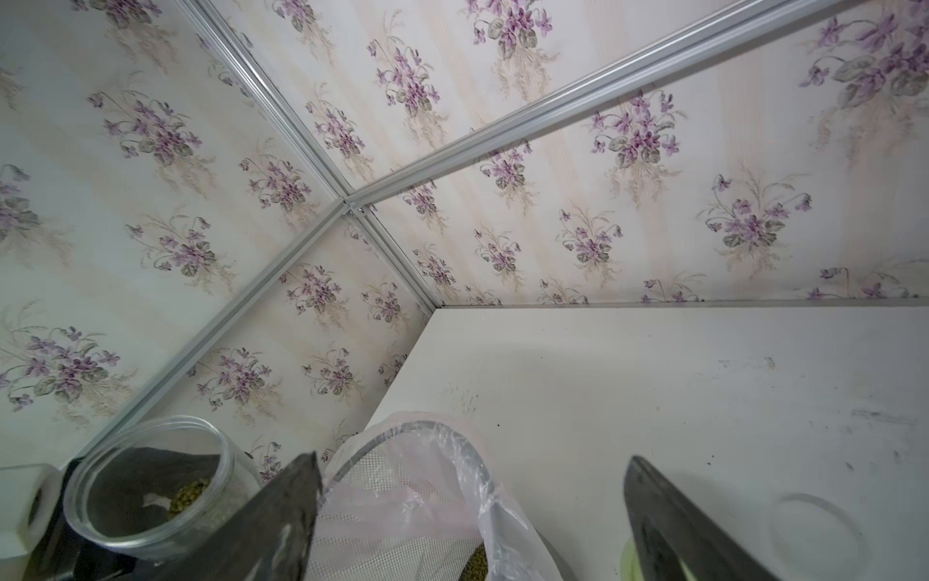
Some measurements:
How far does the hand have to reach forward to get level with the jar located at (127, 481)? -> about 59 millimetres
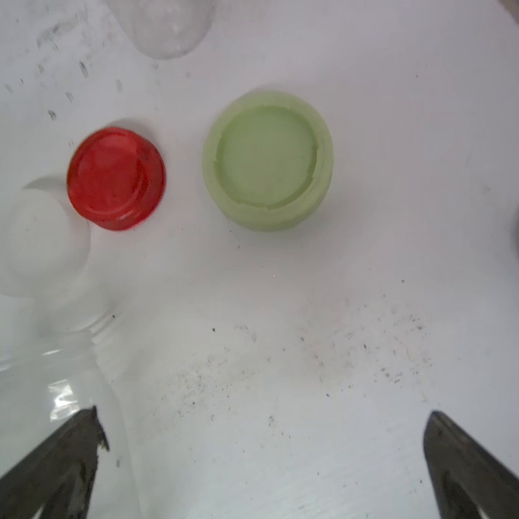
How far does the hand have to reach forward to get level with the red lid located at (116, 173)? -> about 141 millimetres
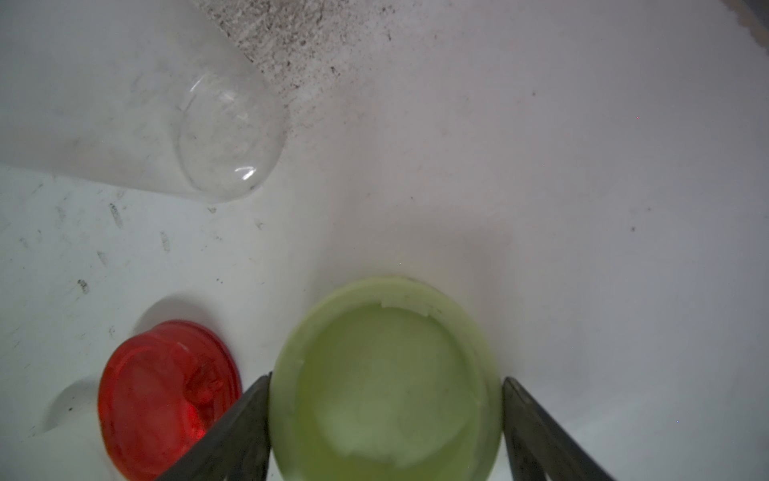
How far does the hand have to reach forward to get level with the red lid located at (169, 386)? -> about 12 millimetres
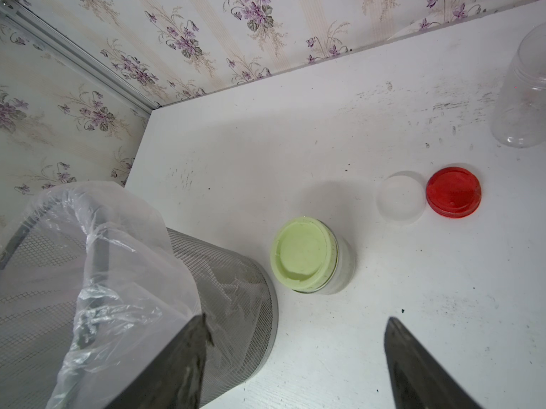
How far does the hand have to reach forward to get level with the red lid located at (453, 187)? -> about 226 millimetres
